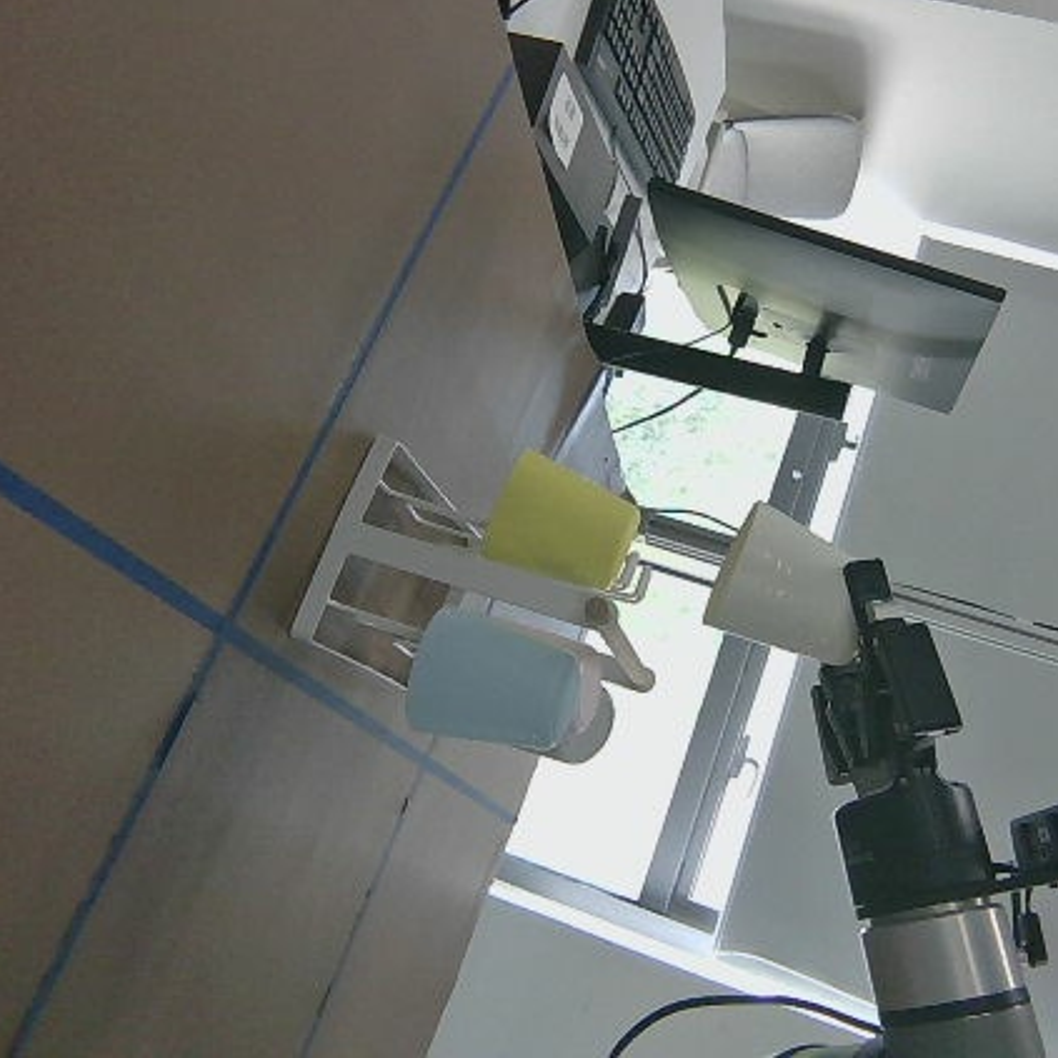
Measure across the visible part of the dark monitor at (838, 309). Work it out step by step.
Physical size ≈ 31.2 cm
Edge pixels: (668, 256), (976, 353)
Size in pixels = sqrt((976 - 668)^2 + (353 - 256)^2) = 323 px
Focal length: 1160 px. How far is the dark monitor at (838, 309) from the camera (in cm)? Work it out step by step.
Depth = focal length * physical size / size in pixels = 1160 * 31.2 / 323 = 112.0 cm
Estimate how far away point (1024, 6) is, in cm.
213.2
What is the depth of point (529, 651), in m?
0.659
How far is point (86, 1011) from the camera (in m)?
0.580
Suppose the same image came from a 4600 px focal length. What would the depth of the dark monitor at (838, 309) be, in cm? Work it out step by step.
Depth = focal length * physical size / size in pixels = 4600 * 31.2 / 323 = 444.3 cm
